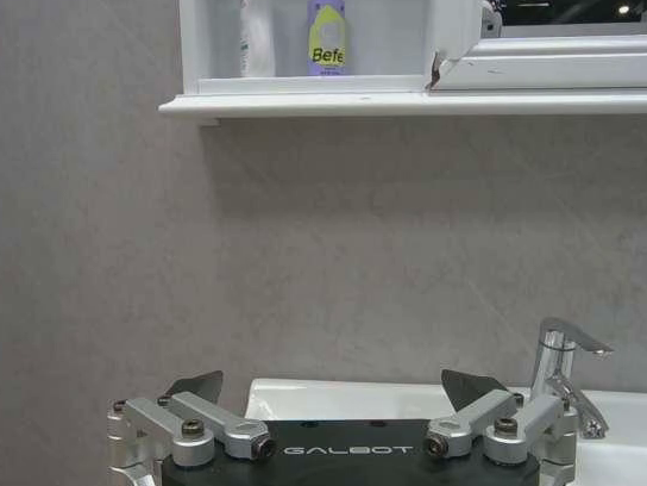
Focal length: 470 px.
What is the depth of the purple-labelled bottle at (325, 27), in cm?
54.4
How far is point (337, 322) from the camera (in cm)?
67.2
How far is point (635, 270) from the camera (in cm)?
61.7
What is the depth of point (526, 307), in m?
0.641
